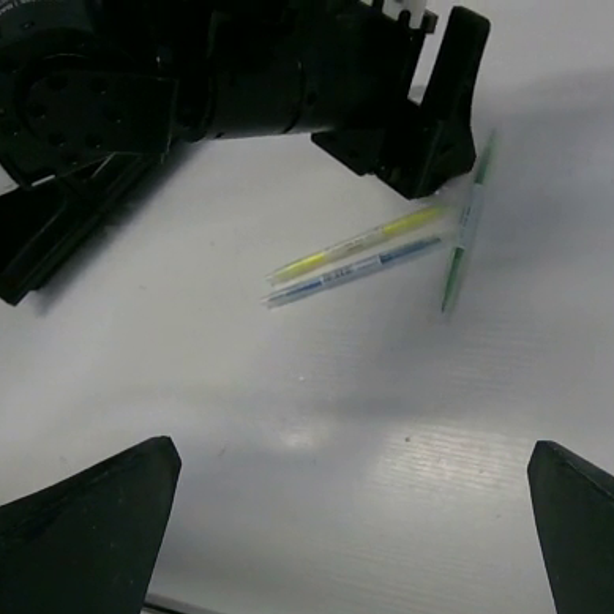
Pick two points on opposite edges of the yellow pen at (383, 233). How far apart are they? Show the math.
Real size ≈ 14.4 cm
Edges: (270, 281), (445, 208)
Apparent size = sqrt((445 - 270)^2 + (281 - 208)^2) = 190 px
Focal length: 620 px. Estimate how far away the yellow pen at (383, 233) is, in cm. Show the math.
Depth = focal length * real size / apparent size = 620 * 14.4 / 190 = 47.0 cm
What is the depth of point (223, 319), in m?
0.491
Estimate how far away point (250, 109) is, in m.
0.274
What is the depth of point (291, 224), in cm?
48.7
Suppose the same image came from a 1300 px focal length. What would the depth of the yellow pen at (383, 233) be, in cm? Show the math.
Depth = focal length * real size / apparent size = 1300 * 14.4 / 190 = 98.5 cm
